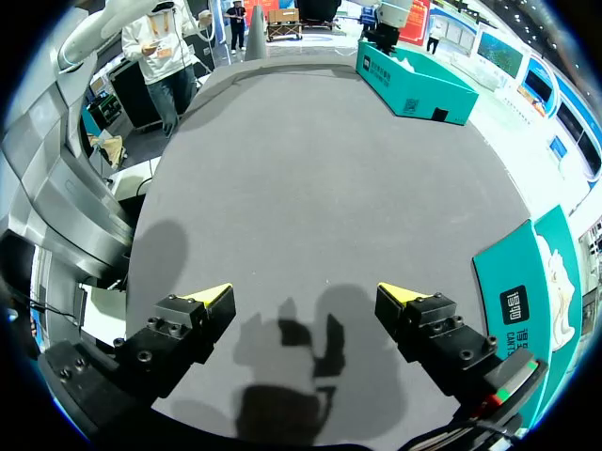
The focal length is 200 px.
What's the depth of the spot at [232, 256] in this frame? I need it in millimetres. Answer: 270 millimetres
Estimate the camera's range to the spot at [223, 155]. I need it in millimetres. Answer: 376 millimetres
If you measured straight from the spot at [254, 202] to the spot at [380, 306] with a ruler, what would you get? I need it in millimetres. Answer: 257 millimetres
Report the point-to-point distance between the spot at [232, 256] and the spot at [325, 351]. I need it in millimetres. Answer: 183 millimetres
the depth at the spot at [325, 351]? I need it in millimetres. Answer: 205 millimetres
